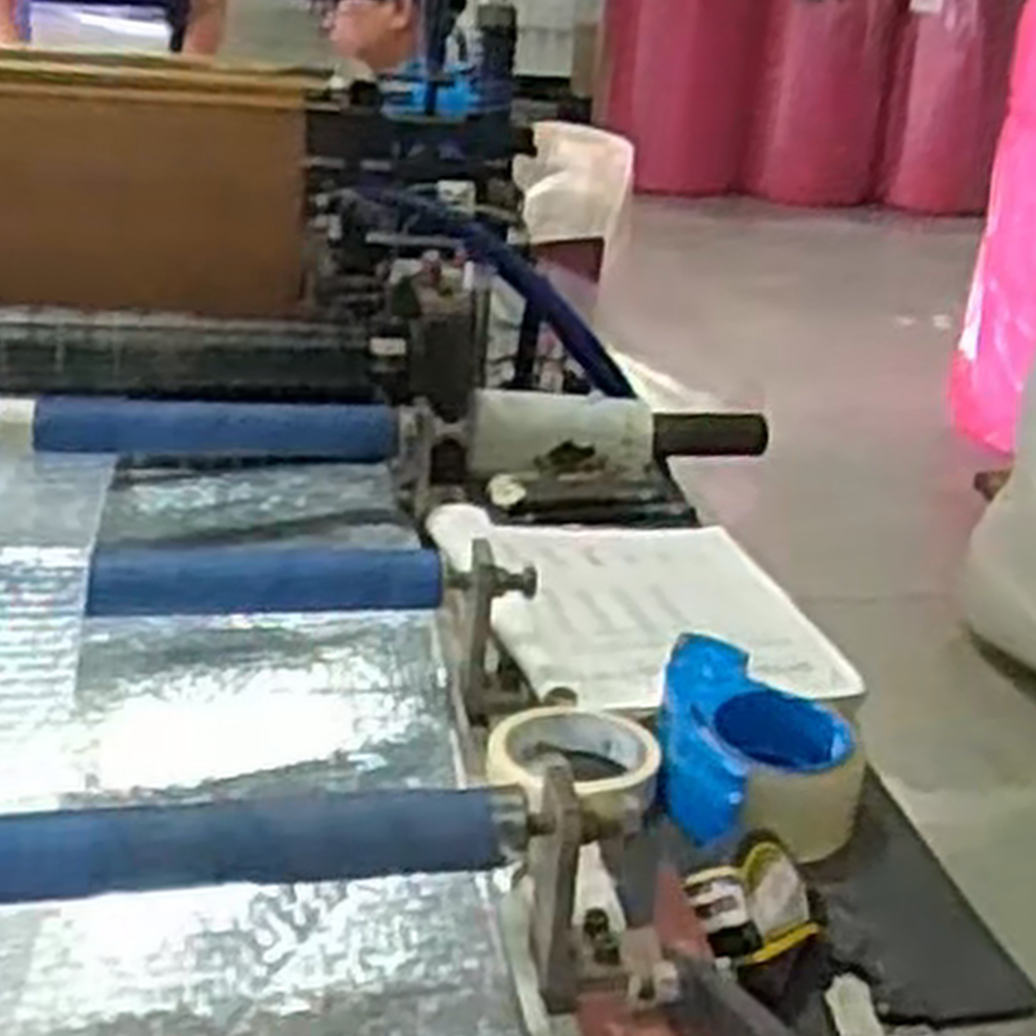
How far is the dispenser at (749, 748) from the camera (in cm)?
93.5
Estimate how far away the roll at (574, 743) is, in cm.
93.3
